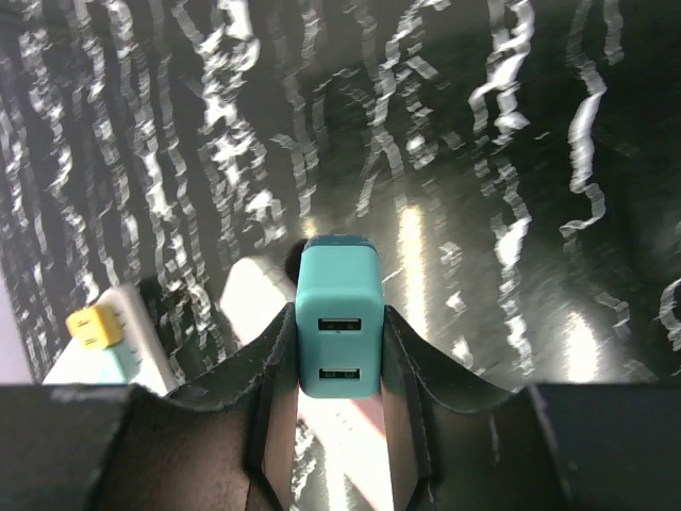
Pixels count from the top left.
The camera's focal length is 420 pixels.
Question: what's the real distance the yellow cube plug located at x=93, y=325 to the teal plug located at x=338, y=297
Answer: approx. 35.5 cm

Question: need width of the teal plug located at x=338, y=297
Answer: approx. 2.6 cm

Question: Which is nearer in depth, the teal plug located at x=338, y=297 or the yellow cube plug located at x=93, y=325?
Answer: the teal plug

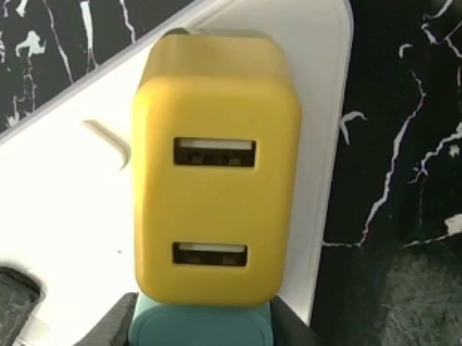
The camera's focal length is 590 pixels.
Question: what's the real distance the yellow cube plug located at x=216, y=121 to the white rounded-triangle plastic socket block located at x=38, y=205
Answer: approx. 7.2 cm

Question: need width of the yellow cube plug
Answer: approx. 2.6 cm

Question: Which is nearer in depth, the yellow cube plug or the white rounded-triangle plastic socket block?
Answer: the yellow cube plug

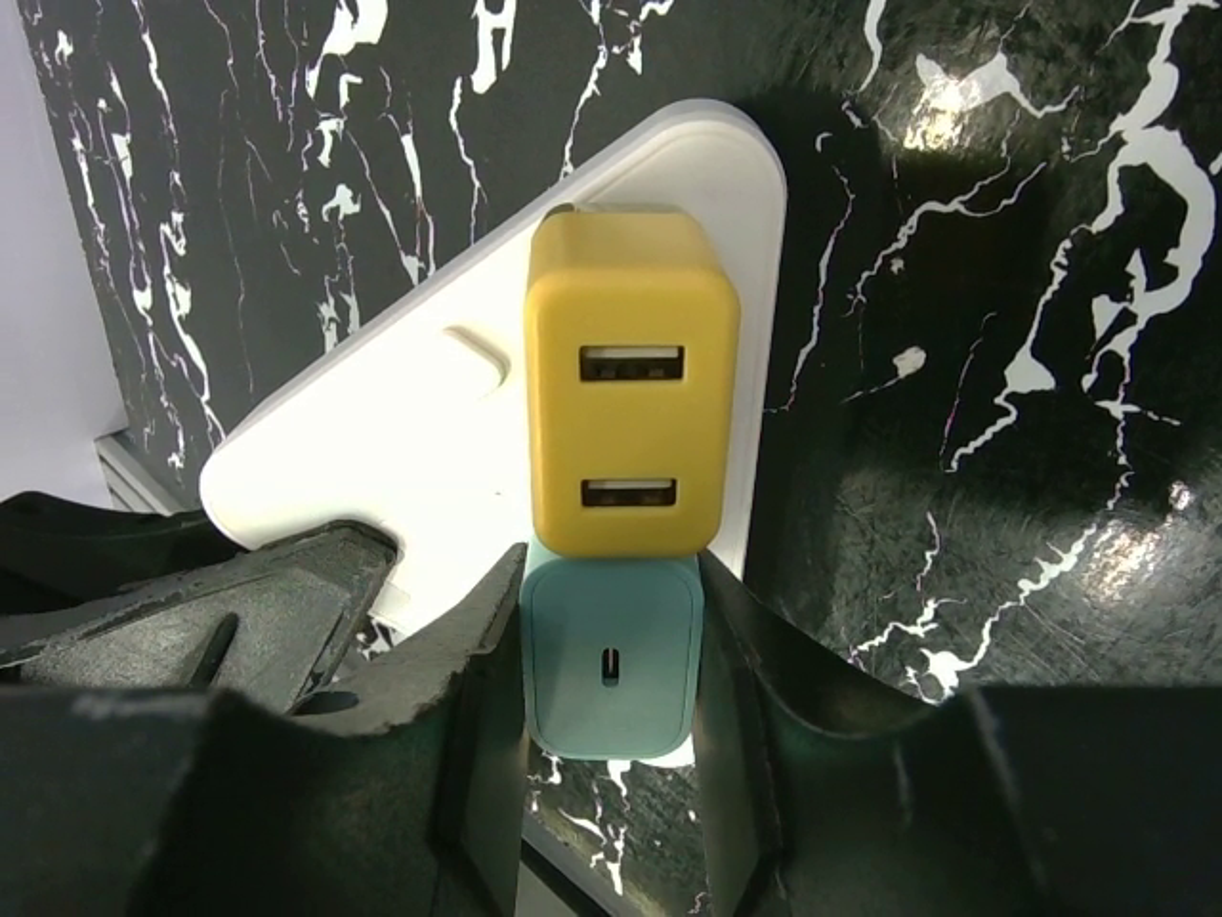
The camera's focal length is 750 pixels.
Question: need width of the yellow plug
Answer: approx. 2.5 cm

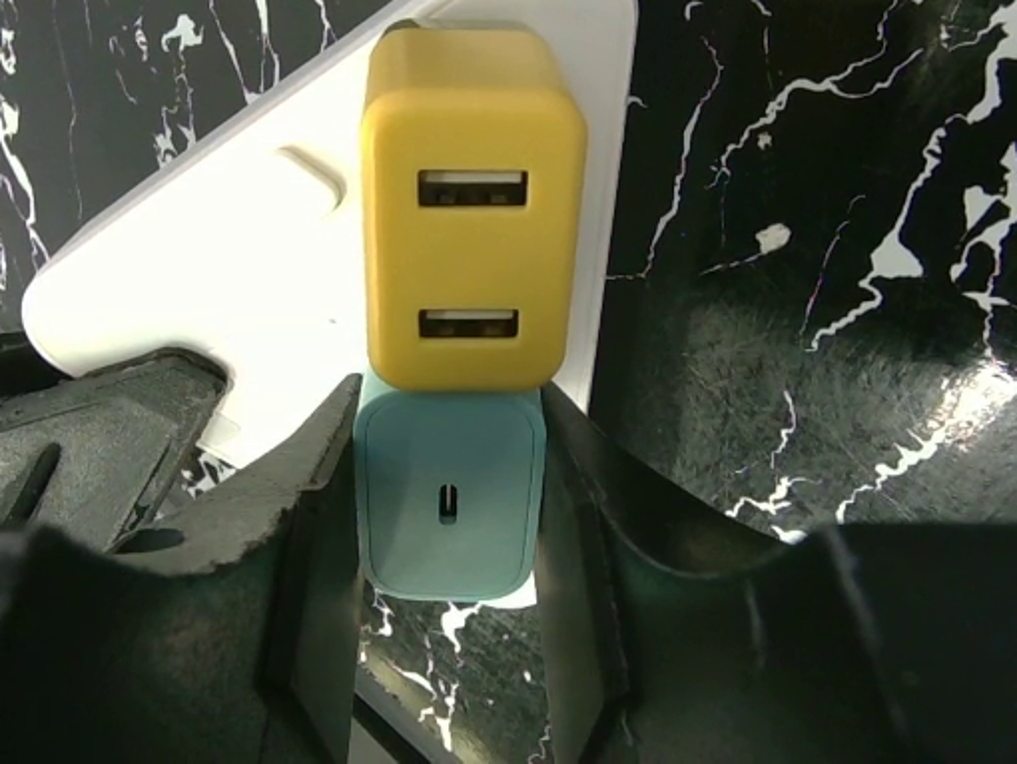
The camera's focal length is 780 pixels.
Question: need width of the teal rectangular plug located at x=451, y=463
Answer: approx. 2.7 cm

